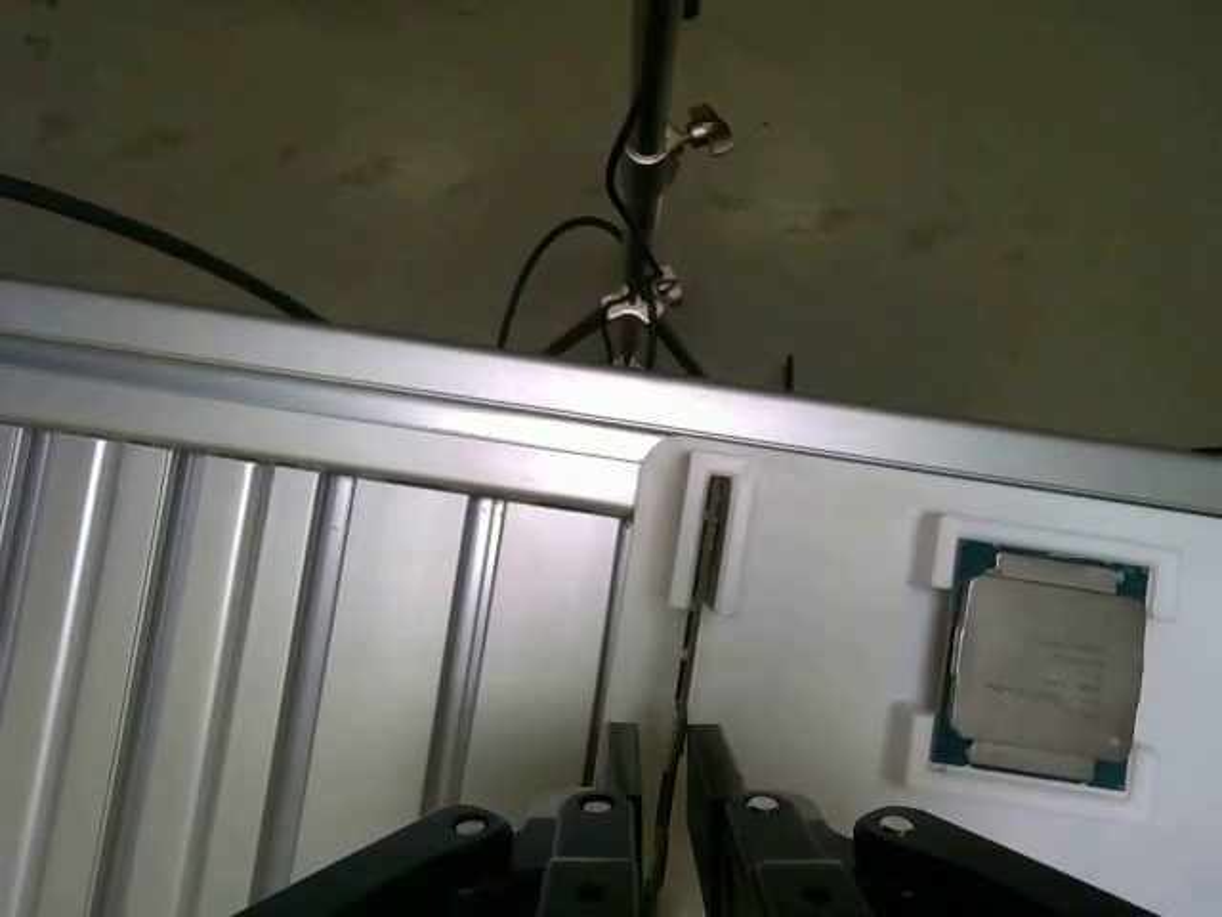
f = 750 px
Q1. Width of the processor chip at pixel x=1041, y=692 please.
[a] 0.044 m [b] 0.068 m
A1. [a]

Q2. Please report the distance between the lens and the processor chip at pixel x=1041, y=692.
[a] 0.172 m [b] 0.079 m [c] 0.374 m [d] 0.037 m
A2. [a]

